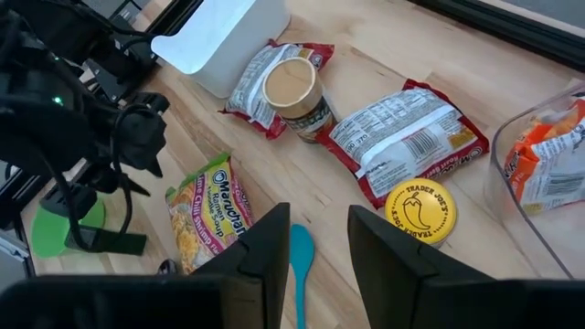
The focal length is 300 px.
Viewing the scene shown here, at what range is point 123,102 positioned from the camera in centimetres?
56.5

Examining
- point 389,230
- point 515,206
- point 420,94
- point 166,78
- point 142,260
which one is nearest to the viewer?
point 389,230

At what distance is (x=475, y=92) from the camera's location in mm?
337

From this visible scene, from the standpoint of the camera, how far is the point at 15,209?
58.5 centimetres

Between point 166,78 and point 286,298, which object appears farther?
point 166,78

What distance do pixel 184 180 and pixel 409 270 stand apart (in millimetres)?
399

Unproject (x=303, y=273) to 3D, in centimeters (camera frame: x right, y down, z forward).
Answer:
(1.1, 12.2, 33.9)

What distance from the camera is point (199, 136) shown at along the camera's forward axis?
1.557ft

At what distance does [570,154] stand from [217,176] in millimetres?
341

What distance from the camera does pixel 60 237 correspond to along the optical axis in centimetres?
50.4

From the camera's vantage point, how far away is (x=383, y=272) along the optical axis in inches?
2.88

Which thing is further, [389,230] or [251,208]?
[251,208]

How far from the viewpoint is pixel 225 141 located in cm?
45.2

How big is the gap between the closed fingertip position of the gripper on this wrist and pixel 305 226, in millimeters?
258

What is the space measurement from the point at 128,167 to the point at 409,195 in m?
0.475

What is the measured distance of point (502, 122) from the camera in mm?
317

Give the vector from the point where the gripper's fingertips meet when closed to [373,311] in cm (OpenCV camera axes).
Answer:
(1.1, 2.1, -2.9)

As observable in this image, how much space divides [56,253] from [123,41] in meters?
0.394

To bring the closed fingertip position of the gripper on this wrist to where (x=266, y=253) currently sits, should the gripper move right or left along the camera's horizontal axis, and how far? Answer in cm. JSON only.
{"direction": "left", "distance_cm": 1.7}

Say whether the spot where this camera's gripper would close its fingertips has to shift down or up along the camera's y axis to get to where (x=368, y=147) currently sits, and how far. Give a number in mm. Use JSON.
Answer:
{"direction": "up", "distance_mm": 38}

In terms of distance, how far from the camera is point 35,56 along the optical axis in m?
0.247

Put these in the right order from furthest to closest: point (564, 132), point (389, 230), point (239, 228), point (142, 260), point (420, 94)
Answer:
point (142, 260) > point (239, 228) > point (420, 94) > point (564, 132) > point (389, 230)

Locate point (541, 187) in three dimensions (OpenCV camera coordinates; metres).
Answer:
(0.191, 0.016, 0.226)

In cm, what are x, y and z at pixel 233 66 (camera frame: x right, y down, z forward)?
(-8.8, -14.8, 43.7)

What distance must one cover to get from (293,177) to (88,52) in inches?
16.54

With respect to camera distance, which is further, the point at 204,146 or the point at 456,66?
the point at 204,146

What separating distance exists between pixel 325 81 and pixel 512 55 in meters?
0.220
